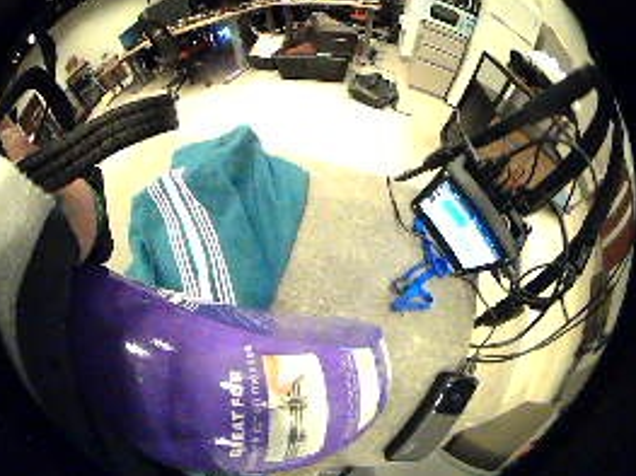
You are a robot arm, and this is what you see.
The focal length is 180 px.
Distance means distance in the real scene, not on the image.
point column 259, row 245 to point column 419, row 320 straight line - 217 mm
camera depth of point column 305, row 199 - 248 mm
true distance point column 305, row 199 to point column 204, row 257 - 151 mm
range to point column 204, row 257 - 192 mm
